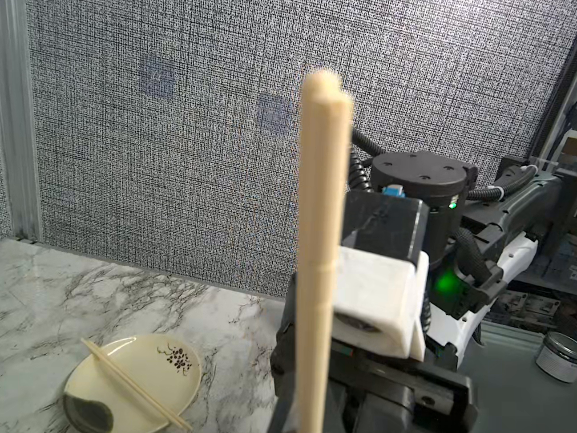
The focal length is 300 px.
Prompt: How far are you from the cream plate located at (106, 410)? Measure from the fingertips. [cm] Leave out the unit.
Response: 35.4

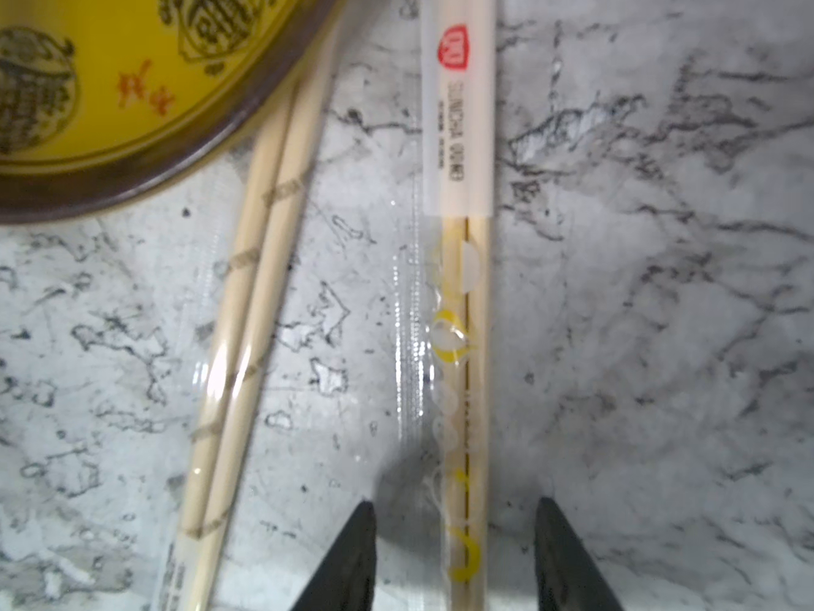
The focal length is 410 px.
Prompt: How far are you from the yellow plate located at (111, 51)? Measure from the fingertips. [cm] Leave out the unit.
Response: 11.6

